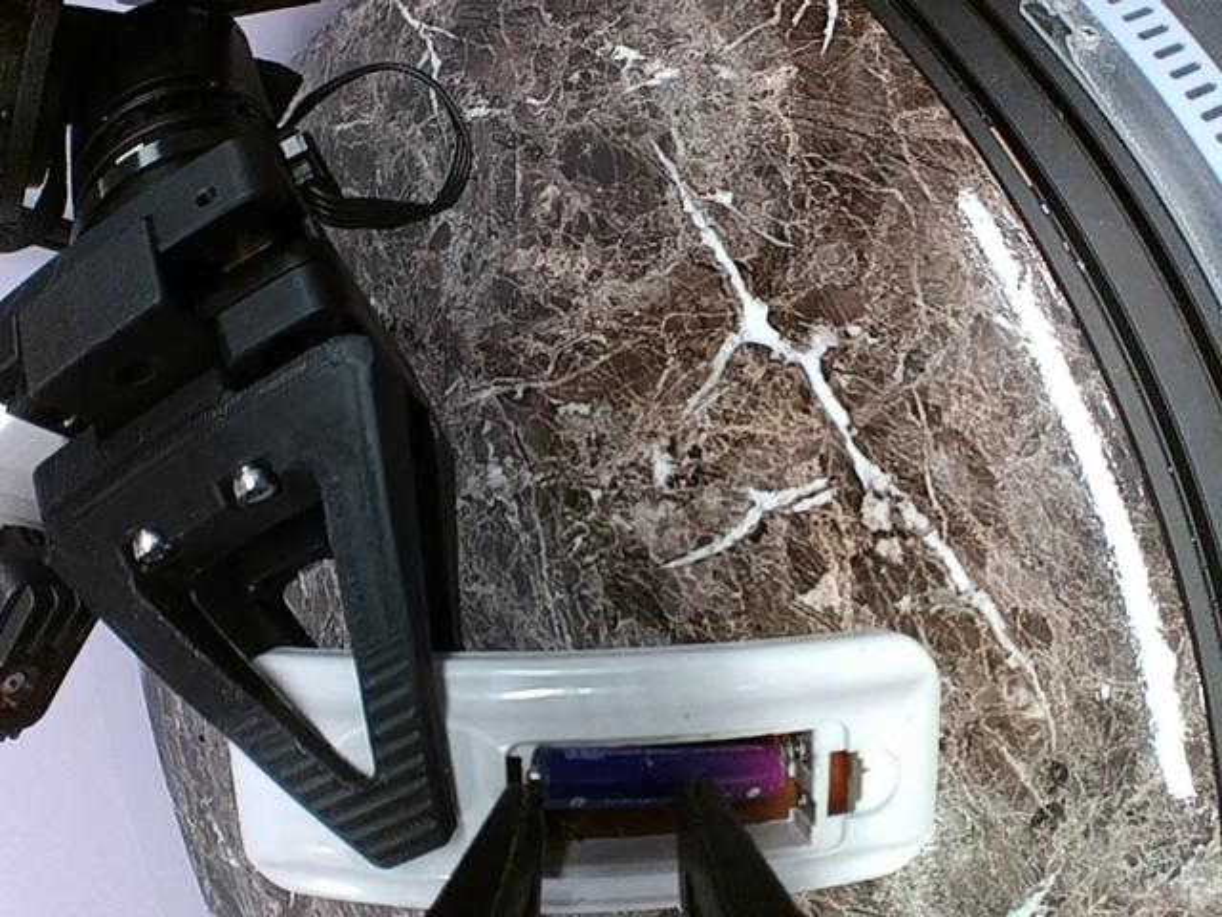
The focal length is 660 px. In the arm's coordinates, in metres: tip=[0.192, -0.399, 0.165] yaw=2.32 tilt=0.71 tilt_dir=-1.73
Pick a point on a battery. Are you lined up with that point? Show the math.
Battery: pixel (669, 768)
Going straight down, the gripper lands at: (610, 808)
Offset right in the image ~ 0.008 m
Offset up in the image ~ 0.007 m
Image right, in the arm's axes = (cos(yaw), sin(yaw)) = (cos(2.32), sin(2.32)) = (-0.681, 0.732)
Image up, in the arm's axes = (-sin(yaw), cos(yaw)) = (-0.732, -0.681)
Move = offset right * image right + offset up * image up = 0.008 * (-0.681, 0.732) + 0.007 * (-0.732, -0.681) = (-0.011, 0.001) m
Goal = tip + move = (0.192, -0.399) + (-0.011, 0.001) = (0.181, -0.398) m
Length of the move = sqrt((-0.011)**2 + 0.001**2) = 0.011 m
Lined up (within 0.02 m)? 0.011 < 0.02, so yes
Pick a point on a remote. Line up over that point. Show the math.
Remote: pixel (886, 692)
Going straight down, the gripper lands at: (610, 808)
Offset right in the image ~ 0.038 m
Offset up in the image ~ 0.015 m
Image right, in the arm's axes = (cos(yaw), sin(yaw)) = (cos(2.32), sin(2.32)) = (-0.681, 0.732)
Image up, in the arm's axes = (-sin(yaw), cos(yaw)) = (-0.732, -0.681)
Move = offset right * image right + offset up * image up = 0.038 * (-0.681, 0.732) + 0.015 * (-0.732, -0.681) = (-0.037, 0.018) m
Goal = tip + move = (0.192, -0.399) + (-0.037, 0.018) = (0.155, -0.381) m
Length of the move = sqrt((-0.037)**2 + 0.018**2) = 0.041 m
Already lined up (within 0.02 m)? 0.041 >= 0.02, so no
